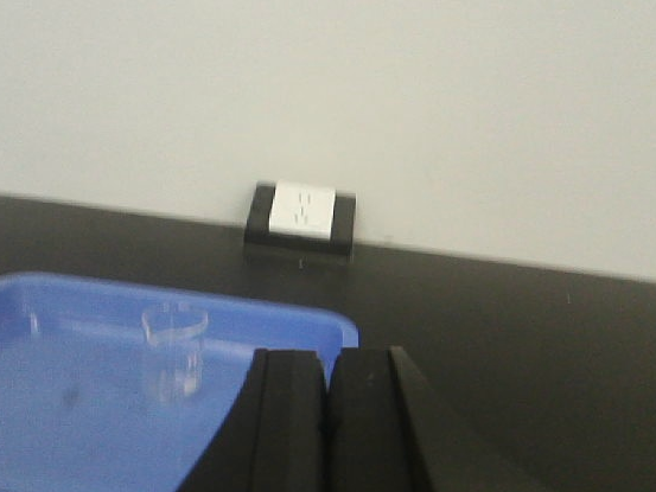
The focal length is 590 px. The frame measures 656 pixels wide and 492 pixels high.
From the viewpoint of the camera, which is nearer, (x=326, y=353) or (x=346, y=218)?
(x=326, y=353)

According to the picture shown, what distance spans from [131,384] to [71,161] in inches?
20.71

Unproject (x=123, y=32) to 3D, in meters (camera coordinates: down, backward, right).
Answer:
(-0.295, -0.813, -0.281)

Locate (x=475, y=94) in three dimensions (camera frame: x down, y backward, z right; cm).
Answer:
(-21.1, -81.6, 20.4)

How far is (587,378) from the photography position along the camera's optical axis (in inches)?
22.18

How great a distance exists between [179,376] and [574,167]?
2.129ft

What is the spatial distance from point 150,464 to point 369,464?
0.337 meters

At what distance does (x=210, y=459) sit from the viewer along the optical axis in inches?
3.25

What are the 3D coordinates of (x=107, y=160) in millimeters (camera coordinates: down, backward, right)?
(-126, -872, -325)

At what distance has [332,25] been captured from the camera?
796 mm

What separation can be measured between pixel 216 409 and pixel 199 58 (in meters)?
0.544

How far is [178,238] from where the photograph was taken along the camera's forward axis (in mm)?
793

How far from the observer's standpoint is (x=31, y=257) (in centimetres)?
67.9

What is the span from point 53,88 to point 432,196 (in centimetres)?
56.5

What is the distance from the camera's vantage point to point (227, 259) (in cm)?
74.5

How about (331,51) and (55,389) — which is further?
(331,51)

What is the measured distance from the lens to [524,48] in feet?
2.604

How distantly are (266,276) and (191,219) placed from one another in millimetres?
230

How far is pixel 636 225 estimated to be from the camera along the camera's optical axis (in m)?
0.867

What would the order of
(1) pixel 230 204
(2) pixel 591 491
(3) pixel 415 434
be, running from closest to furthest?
(3) pixel 415 434, (2) pixel 591 491, (1) pixel 230 204

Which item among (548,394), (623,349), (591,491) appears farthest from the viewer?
(623,349)

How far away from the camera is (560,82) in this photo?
2.646ft

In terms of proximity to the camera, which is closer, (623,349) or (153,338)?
(153,338)
